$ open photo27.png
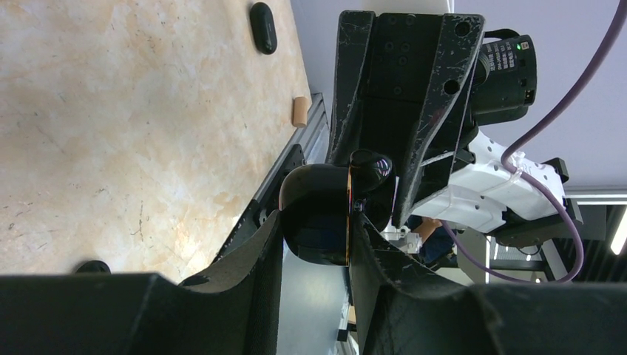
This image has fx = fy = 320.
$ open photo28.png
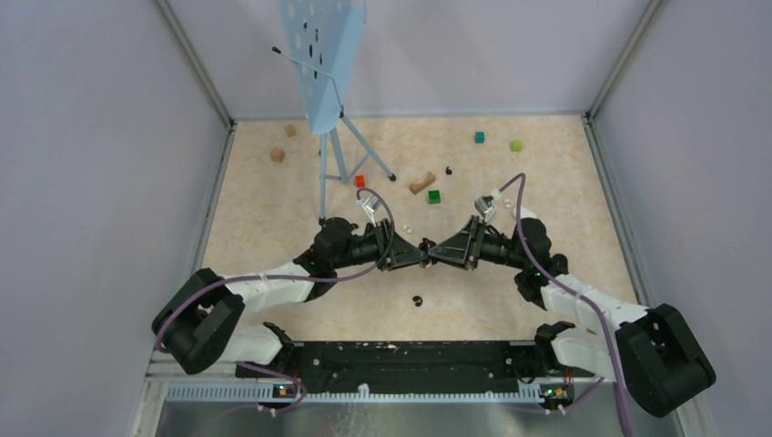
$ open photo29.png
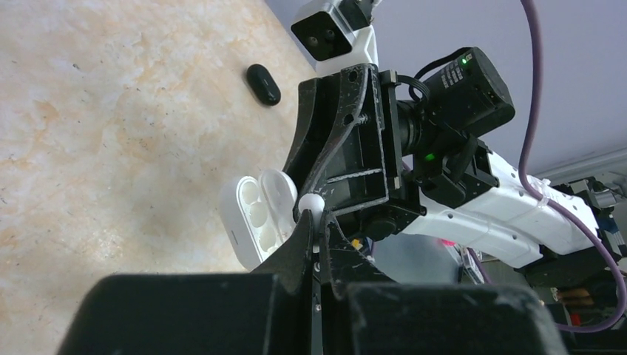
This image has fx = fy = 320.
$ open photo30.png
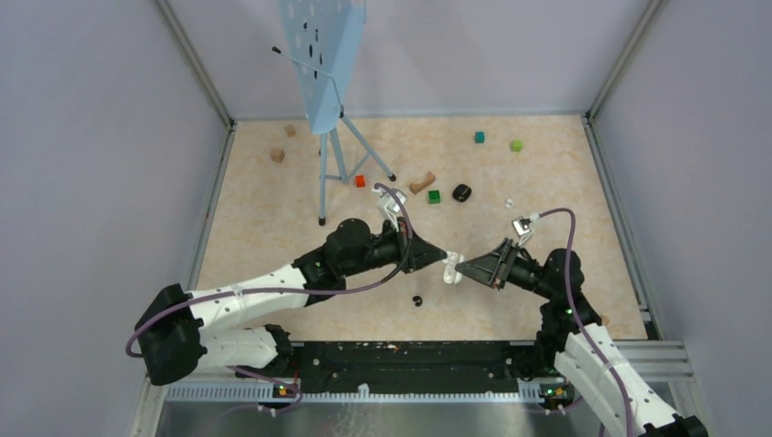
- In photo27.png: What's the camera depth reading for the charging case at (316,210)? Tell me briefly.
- It's 5 inches away.
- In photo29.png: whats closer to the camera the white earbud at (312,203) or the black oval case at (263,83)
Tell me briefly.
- The nearer one is the white earbud.
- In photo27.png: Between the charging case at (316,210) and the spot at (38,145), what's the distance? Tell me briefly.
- I'd say 7 inches.
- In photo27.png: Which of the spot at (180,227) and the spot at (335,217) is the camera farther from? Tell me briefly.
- The spot at (180,227) is further.
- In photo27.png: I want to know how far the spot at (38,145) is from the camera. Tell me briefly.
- It's about 7 inches away.
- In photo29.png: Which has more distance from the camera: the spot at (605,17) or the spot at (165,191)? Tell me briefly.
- It's the spot at (605,17).
